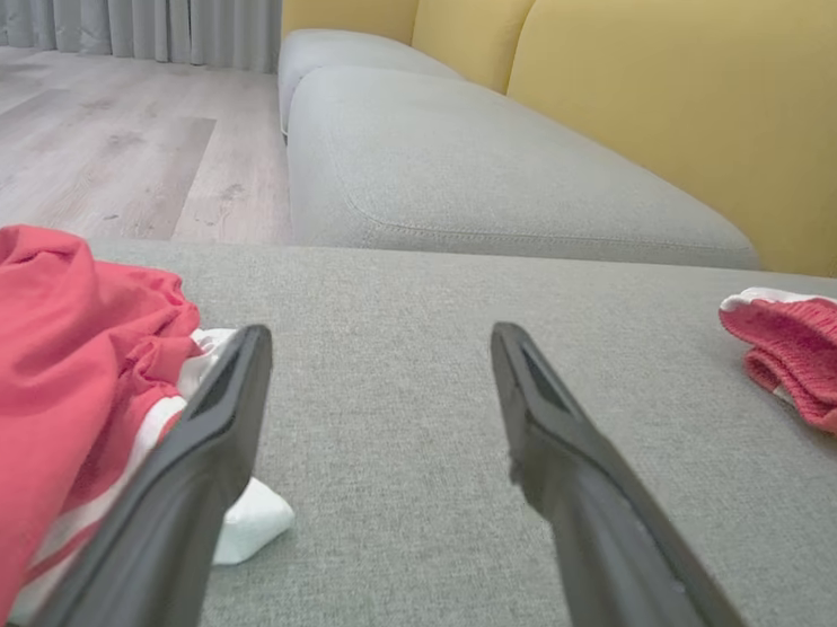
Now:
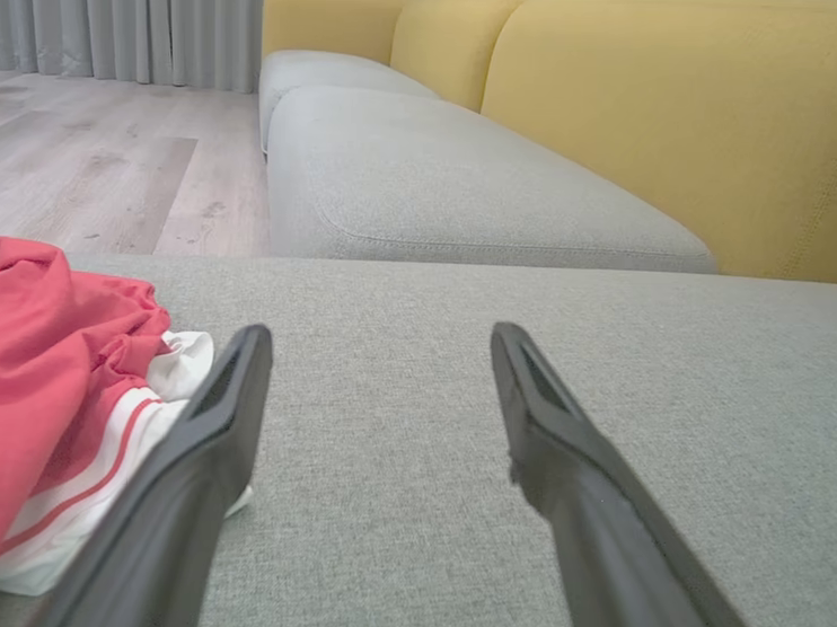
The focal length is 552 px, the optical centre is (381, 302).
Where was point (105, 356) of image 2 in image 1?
[133, 361]
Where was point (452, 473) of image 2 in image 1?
[509, 494]
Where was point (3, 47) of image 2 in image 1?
[23, 24]
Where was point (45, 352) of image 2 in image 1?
[68, 356]
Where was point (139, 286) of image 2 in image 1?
[166, 279]
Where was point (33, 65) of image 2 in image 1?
[52, 43]
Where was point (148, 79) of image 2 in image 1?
[166, 57]
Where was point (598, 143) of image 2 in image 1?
[631, 129]
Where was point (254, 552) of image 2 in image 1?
[297, 583]
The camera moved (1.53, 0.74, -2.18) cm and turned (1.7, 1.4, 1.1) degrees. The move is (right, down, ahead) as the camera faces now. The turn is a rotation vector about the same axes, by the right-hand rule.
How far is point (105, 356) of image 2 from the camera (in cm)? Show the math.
Same point in image 1: (133, 361)
Lens distortion: small
Without the rotation = (133, 361) rotated by (-1.7, -1.4, -1.1) degrees = (117, 383)
Shift in y = 383 - 356 = 27 px
Pixels from centre = 383 - 302 = 81 px
Depth = (focal length * move down - pixels from centre * move ahead) / shift = (552 * 0.74 - 81 * (-2.18)) / 27 = (408.48 - (-176.58)) / 27 = 585.06 / 27 = 21.7 cm
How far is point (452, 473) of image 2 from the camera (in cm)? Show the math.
Same point in image 1: (509, 494)
Lens distortion: small
Without the rotation = (509, 494) rotated by (-1.7, -1.4, -1.1) degrees = (500, 509)
Shift in x = 500 - 452 = 48 px
Pixels from centre = 500 - 381 = 119 px
Depth = (focal length * move right - pixels from centre * move ahead) / shift = (552 * 1.53 - 119 * (-2.18)) / 48 = (844.56 - (-259.42)) / 48 = 1103.98 / 48 = 23.0 cm
